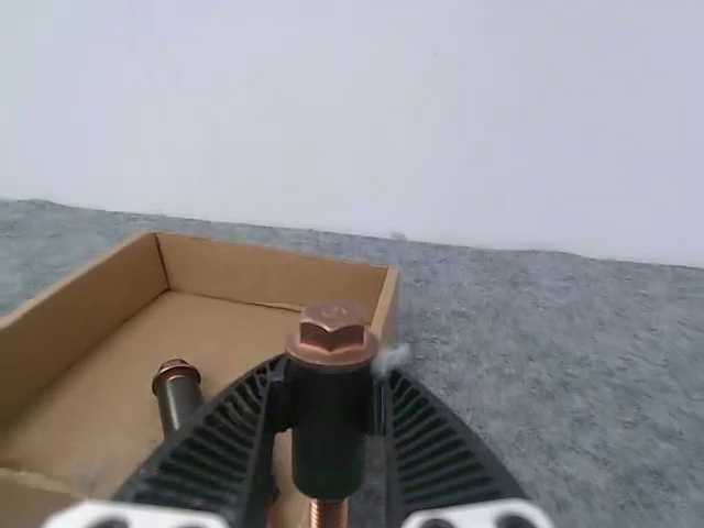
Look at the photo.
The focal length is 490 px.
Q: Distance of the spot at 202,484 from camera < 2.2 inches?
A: no
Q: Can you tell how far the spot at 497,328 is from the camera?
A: It's 11.3 inches away.
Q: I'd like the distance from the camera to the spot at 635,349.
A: The spot at 635,349 sits about 10.9 inches away.
